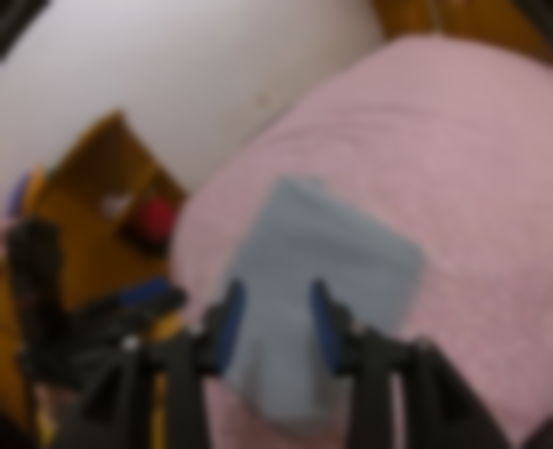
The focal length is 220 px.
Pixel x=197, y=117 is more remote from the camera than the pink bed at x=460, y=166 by 107.3 centimeters.
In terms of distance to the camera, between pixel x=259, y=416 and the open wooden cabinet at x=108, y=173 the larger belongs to the open wooden cabinet at x=108, y=173.
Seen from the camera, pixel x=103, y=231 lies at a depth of 77.0 centimeters.
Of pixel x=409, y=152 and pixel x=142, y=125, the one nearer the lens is pixel x=409, y=152.
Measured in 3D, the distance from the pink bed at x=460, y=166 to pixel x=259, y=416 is 36.8 centimeters.
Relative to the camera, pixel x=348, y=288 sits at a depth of 19.2 centimeters.
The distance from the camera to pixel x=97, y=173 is 80.6 centimeters.
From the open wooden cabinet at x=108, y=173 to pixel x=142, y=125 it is 40.8 centimeters.
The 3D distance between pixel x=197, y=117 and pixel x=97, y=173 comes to 75.0 centimeters.
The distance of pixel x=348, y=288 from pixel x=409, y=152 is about 21.8 centimeters.
